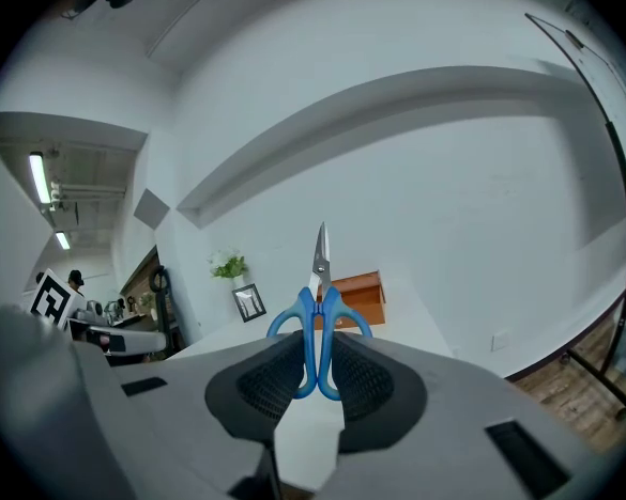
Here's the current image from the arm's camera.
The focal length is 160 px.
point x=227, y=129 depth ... 67.8 centimetres
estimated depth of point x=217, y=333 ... 62.9 centimetres
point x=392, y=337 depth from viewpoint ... 32.9 centimetres
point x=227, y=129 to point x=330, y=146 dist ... 55.2 centimetres
